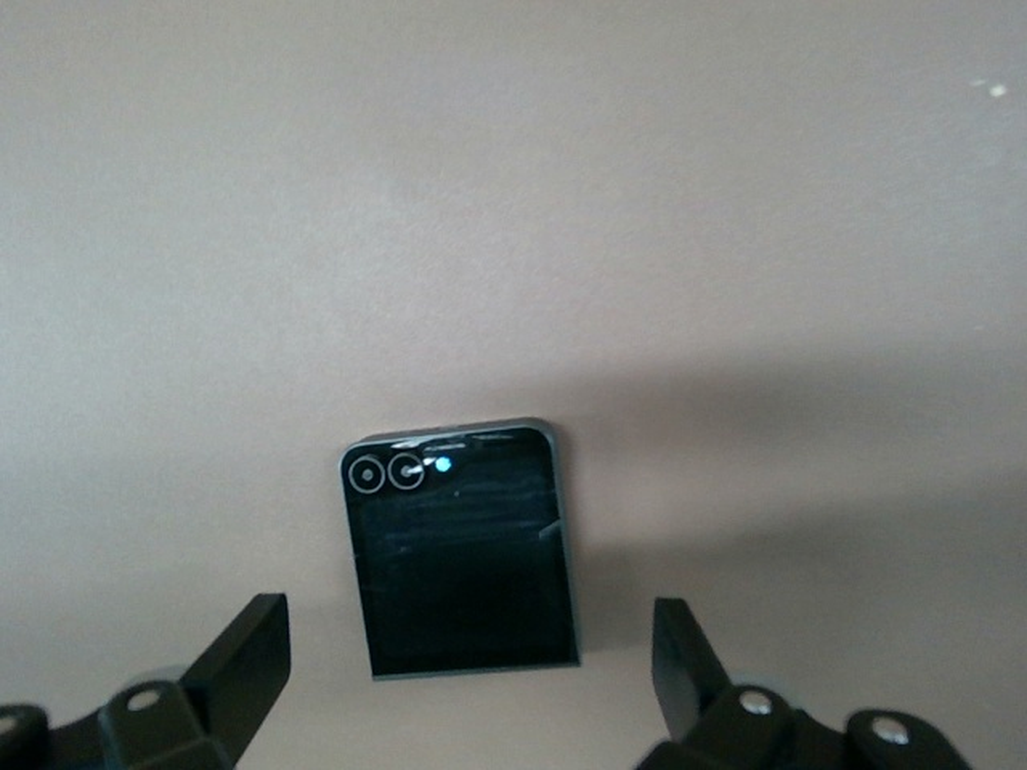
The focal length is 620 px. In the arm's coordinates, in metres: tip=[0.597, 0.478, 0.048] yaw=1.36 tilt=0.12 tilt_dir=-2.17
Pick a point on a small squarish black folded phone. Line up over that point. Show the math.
Small squarish black folded phone: pixel (462, 547)
Where the gripper would land: (499, 555)
Gap right in the picture ≈ -0.013 m
Gap up in the picture ≈ 0.002 m
Picture right, in the arm's axes = (cos(yaw), sin(yaw)) = (cos(1.36), sin(1.36)) = (0.209, 0.978)
Picture up, in the arm's axes = (-sin(yaw), cos(yaw)) = (-0.978, 0.209)
Move = gap right × picture right + gap up × picture up = -0.013 × (0.209, 0.978) + 0.002 × (-0.978, 0.209) = (-0.005, -0.012) m
New position = tip + move = (0.597, 0.478) + (-0.005, -0.012) = (0.592, 0.466) m
Distance to move = √((-0.005)² + (-0.012)²) = 0.013 m
Lined up already (within 0.02 m)? 0.013 < 0.02, so yes
